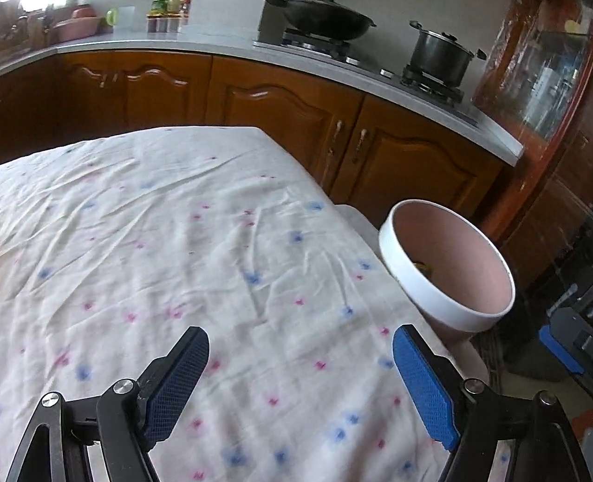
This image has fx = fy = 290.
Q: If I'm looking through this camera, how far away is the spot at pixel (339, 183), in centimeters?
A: 86 cm
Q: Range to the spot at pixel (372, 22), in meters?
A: 0.75 m
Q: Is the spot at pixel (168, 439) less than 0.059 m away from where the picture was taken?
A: no
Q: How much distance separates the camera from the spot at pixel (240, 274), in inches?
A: 10 in
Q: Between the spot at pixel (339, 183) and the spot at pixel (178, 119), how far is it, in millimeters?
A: 581 mm
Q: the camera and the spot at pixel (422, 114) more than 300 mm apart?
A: yes
